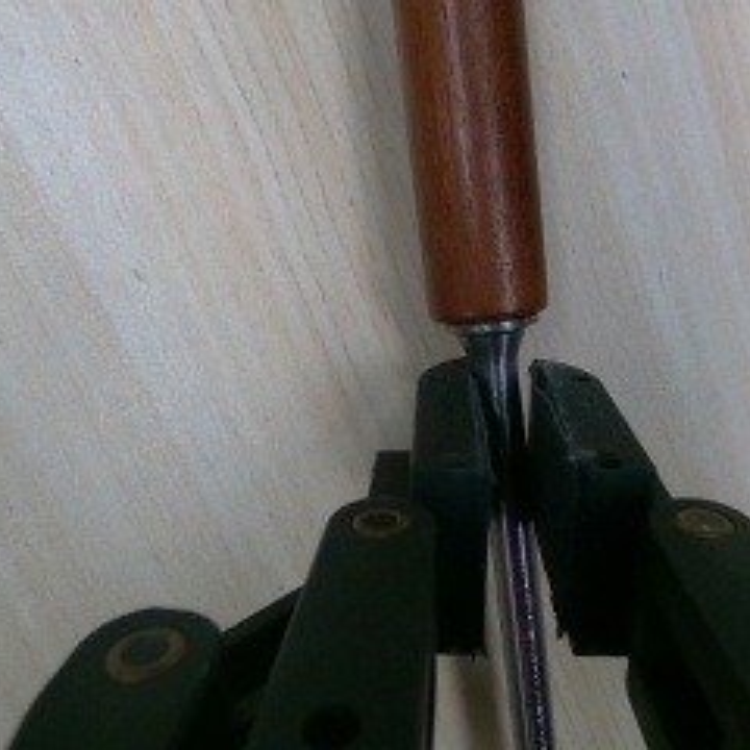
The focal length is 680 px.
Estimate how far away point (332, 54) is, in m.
0.102
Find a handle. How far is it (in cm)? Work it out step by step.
Position in the image: (460, 35)
Opposite edges: (415, 164), (533, 154)
Apparent size = √((533 - 415)² + (164 - 154)²) = 118 px
Physical size ≈ 1.4 cm
Distance = focal length · physical size / apparent size = 680 · 1.4 / 118 = 8.1 cm
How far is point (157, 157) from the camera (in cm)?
10.1
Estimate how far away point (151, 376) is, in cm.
10.7
